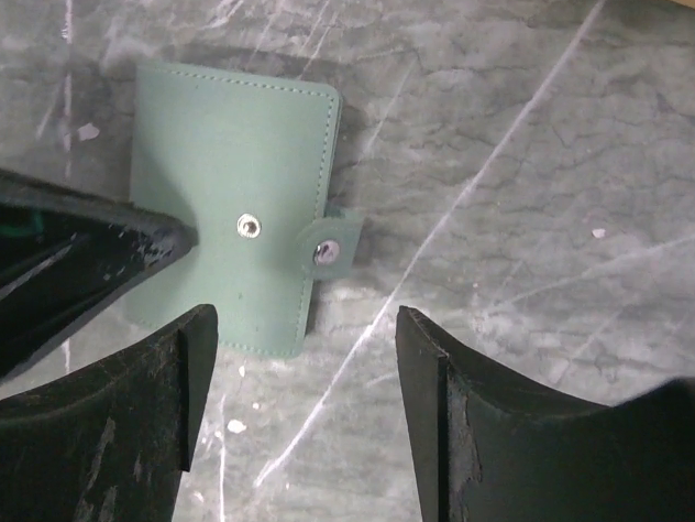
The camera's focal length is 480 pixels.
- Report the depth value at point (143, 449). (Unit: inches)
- 3.4 in.
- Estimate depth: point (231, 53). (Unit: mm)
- 174 mm.
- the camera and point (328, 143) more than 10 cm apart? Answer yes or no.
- Yes.
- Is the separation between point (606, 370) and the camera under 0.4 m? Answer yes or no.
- Yes.
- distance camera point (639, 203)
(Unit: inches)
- 6.9 in.
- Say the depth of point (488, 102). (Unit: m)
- 0.171 m.
